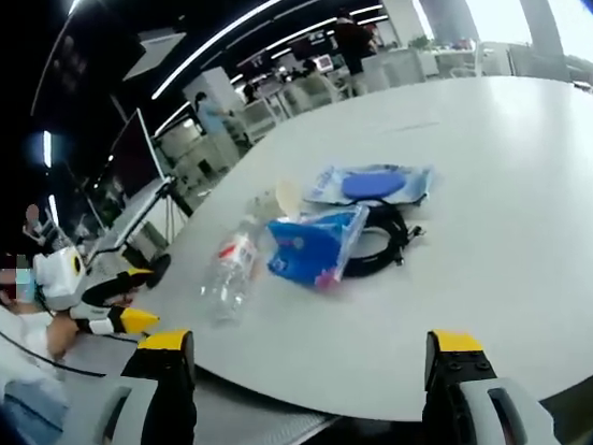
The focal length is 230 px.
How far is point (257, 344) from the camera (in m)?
0.24
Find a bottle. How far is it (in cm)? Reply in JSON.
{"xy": [229, 273], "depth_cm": 28.9}
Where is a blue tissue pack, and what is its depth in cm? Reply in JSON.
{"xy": [315, 243], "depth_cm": 27.9}
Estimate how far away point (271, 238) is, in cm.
38.8
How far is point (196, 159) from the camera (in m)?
4.19
